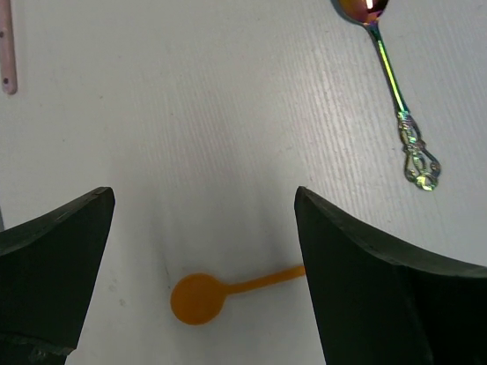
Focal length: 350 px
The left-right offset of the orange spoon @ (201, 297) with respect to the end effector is 8 mm left.
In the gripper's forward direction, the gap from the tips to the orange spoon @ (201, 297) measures 11 mm.
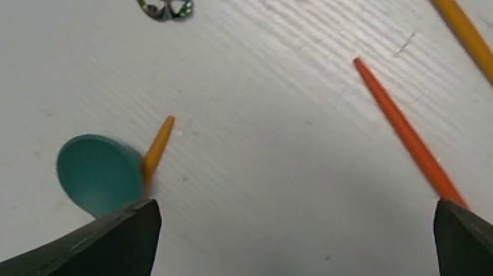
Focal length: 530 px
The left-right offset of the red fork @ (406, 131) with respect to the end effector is 48 mm right.
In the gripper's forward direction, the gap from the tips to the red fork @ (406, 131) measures 90 mm.
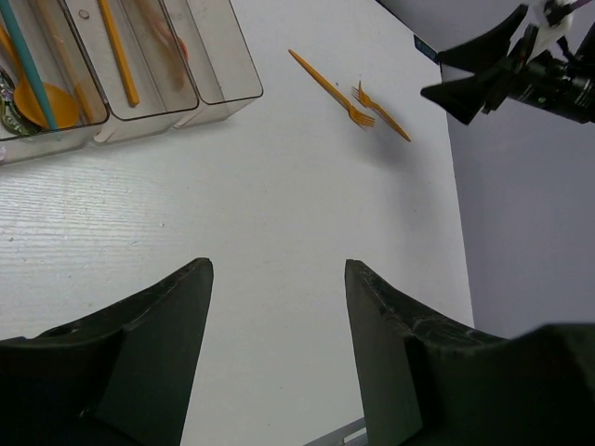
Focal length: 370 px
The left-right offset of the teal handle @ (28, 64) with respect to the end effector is 194 mm left.
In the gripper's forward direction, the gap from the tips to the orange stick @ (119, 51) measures 249 mm.
